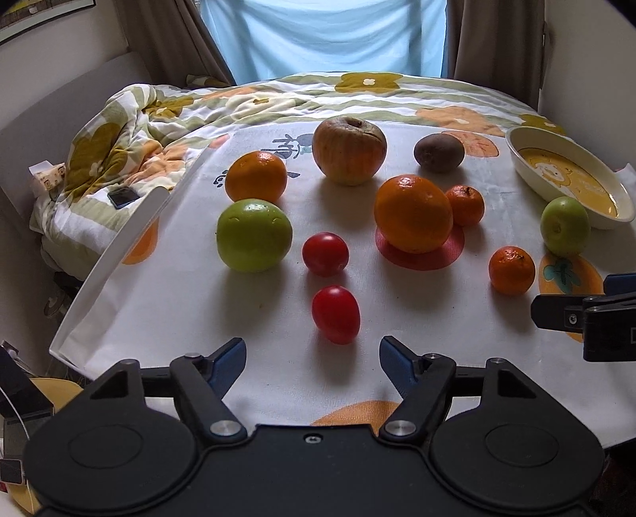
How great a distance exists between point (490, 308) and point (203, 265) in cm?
23.0

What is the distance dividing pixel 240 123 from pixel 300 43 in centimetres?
83.8

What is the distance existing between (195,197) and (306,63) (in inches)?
59.53

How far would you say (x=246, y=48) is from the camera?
1.295 meters

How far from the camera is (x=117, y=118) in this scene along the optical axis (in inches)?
29.45

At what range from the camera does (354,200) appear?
271mm

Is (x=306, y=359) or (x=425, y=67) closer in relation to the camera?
(x=306, y=359)

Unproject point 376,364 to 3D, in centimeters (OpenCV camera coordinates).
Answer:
(3.8, 5.4, 17.2)

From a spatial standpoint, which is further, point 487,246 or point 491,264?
point 487,246

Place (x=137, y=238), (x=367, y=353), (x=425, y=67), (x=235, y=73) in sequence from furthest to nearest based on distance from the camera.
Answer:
(x=235, y=73) > (x=425, y=67) > (x=137, y=238) > (x=367, y=353)

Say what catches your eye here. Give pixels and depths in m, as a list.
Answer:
- red oval tomato (336,314): 0.171 m
- table (368,375): 0.169 m

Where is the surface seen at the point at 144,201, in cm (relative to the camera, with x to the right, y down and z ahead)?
(-16.3, -7.1, 24.8)

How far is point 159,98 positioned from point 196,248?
1344mm

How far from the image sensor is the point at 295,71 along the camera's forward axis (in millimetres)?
1389

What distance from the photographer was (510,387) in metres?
0.078

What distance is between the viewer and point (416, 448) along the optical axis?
0.054 meters

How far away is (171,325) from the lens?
20.5 cm

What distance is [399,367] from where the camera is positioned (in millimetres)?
115
